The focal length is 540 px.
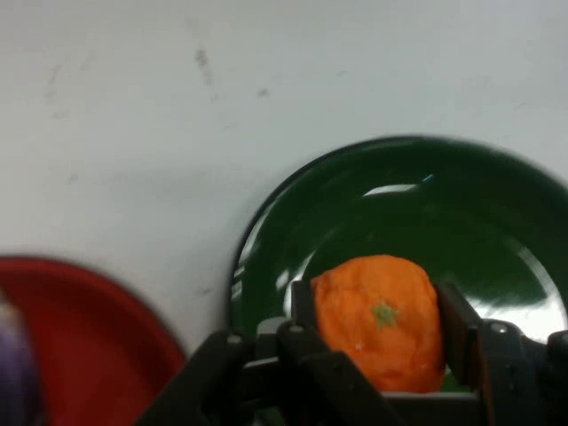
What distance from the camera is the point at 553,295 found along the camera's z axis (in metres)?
0.31

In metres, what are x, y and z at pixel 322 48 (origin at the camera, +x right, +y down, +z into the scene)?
(0.029, -0.126, 0.414)

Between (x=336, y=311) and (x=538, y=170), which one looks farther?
(x=538, y=170)

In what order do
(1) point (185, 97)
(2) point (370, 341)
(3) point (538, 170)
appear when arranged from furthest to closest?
(1) point (185, 97) → (3) point (538, 170) → (2) point (370, 341)

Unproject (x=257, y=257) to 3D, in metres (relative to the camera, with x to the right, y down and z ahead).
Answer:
(-0.015, 0.026, 0.302)

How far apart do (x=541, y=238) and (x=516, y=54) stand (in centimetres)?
15.7

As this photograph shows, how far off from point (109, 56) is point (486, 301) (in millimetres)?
325

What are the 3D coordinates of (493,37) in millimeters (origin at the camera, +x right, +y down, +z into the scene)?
(157, -132, 410)

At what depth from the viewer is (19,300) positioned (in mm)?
305

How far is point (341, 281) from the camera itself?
0.18 meters

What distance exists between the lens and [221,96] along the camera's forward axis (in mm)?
397

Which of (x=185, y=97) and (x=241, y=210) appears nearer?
(x=241, y=210)

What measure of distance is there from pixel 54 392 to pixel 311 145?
218 mm

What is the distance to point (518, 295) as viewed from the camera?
310 millimetres

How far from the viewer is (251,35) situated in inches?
16.72

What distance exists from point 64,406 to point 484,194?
26.9 centimetres

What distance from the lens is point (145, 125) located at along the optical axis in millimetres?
387

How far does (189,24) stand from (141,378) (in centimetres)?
28.1

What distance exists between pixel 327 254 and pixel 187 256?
0.286 feet

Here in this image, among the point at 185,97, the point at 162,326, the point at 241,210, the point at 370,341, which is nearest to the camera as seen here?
the point at 370,341

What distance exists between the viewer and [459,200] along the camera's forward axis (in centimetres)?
33.3

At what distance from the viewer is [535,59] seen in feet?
1.31

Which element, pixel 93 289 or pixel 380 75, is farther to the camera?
pixel 380 75
